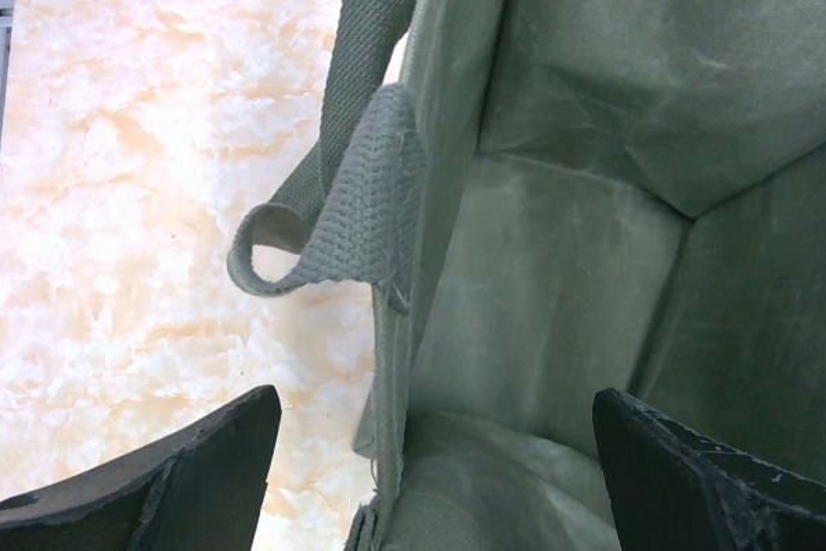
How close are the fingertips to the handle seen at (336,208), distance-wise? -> 0.071 metres
